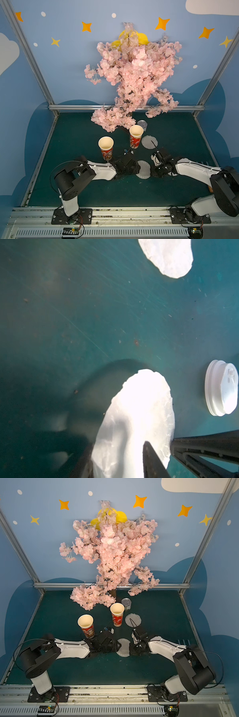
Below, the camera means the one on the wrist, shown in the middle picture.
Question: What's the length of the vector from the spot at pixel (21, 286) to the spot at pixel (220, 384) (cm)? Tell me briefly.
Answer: About 24.4 cm apart.

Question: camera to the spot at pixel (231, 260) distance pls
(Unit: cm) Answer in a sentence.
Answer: It's 29.4 cm away.

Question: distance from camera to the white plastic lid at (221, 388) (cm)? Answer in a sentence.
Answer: I'd say 19.4 cm.

